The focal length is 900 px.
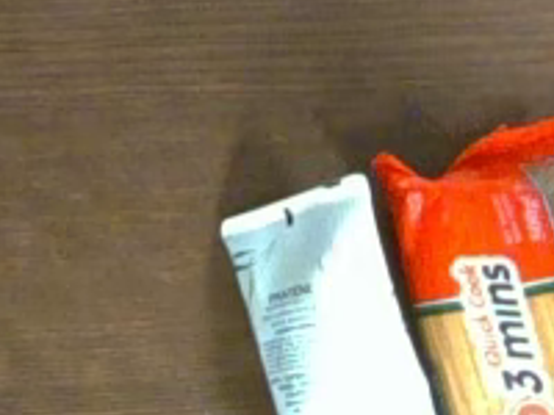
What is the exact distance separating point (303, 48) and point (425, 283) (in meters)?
0.13

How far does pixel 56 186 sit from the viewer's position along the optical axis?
417mm

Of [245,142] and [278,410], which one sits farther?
[245,142]

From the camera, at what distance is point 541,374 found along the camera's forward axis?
38.1 centimetres

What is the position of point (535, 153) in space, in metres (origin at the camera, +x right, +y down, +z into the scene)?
(0.107, -0.024, 0.406)

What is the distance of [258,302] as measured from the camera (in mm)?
388

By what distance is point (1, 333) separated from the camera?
403 millimetres

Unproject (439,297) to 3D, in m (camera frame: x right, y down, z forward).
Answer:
(0.064, 0.036, 0.389)

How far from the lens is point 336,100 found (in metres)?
0.43

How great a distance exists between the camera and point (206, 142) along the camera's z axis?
16.78 inches

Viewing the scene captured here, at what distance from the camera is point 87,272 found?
411mm

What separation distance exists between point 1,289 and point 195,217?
0.10 m

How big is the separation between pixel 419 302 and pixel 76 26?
20.5 cm

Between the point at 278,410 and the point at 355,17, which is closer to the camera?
the point at 278,410

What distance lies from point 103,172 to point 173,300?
6.8cm

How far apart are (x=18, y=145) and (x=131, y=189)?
59 mm

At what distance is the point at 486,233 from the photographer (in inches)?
15.24

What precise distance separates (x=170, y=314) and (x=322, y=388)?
0.08 m

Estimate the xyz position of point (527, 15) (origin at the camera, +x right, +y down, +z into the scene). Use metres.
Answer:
(0.117, -0.093, 0.448)

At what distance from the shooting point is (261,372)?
0.41 meters
